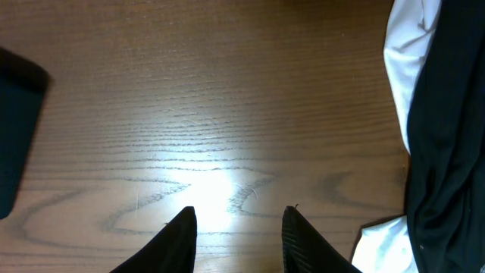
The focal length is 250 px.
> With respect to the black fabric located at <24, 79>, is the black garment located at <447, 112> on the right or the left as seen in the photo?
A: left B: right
B: right
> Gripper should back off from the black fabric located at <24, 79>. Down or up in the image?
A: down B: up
A: down
